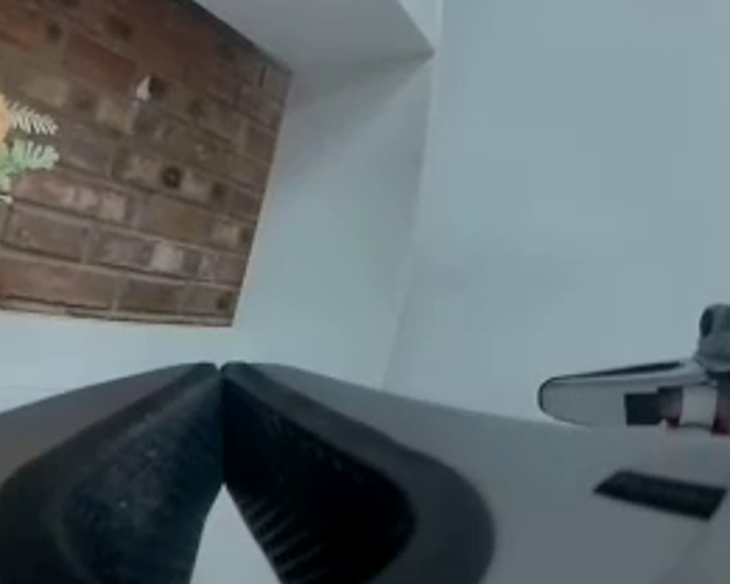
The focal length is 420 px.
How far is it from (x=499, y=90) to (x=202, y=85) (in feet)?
1.890

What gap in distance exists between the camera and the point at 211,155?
1.968 feet

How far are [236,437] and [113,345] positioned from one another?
409mm

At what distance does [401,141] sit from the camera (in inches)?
20.74

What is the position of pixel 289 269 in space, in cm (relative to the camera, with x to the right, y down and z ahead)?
(-10.2, -2.9, 59.2)

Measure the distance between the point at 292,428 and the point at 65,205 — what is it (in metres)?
0.484

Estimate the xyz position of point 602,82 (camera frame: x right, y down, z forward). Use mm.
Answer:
(454, -338, 709)

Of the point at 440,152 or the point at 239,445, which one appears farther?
the point at 440,152

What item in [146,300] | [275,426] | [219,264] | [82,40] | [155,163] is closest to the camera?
[275,426]

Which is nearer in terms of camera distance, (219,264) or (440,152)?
(219,264)

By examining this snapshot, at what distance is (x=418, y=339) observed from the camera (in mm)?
854

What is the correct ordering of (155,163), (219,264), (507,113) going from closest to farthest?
1. (155,163)
2. (219,264)
3. (507,113)

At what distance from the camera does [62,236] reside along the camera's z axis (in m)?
0.423

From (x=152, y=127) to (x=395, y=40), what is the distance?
0.351 meters

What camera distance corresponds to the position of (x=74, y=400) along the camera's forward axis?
0.078m

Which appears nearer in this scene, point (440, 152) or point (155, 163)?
point (155, 163)

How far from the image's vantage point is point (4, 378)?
0.328 m

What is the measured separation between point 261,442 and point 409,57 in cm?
54.7

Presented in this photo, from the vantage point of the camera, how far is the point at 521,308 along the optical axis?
2.557 ft

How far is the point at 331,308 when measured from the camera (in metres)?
0.561

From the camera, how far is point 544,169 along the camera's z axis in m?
0.761

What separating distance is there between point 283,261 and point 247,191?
0.182m

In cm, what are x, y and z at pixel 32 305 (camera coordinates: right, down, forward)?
(-38.6, 4.4, 41.4)
